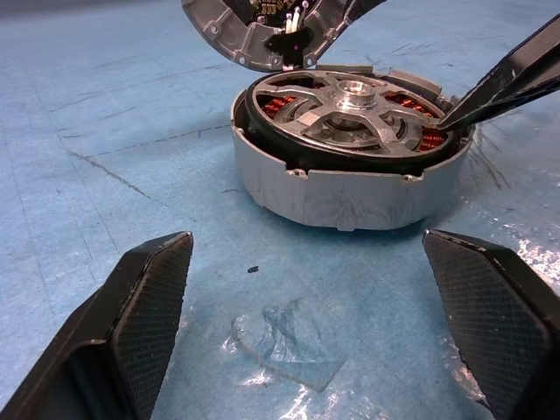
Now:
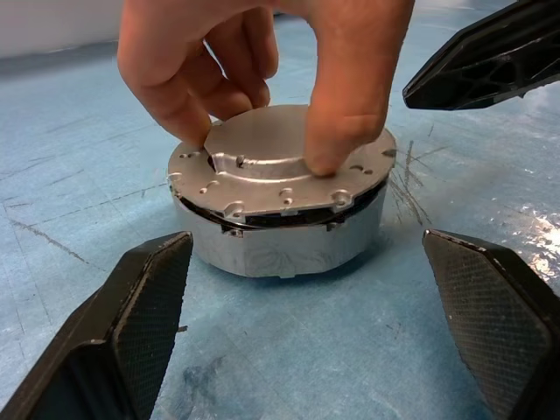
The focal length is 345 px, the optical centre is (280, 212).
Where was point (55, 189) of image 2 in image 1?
[108, 123]
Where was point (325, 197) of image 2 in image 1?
moved
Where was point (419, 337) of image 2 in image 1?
hidden
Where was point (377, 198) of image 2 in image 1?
moved
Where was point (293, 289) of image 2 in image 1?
[368, 239]
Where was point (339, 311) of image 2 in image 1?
[419, 266]
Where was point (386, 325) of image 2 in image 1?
hidden
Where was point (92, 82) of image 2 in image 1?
[135, 22]
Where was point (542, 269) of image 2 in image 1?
out of view
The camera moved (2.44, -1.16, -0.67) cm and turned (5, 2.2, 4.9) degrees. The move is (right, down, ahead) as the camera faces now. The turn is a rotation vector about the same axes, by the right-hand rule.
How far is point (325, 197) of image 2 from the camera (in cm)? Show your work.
Match in image 1: it moved, so can't triangulate
Depth by eye ≈ 11.3 cm
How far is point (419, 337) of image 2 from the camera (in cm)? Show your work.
Match in image 1: hidden, so can't triangulate
Depth by eye ≈ 11.9 cm
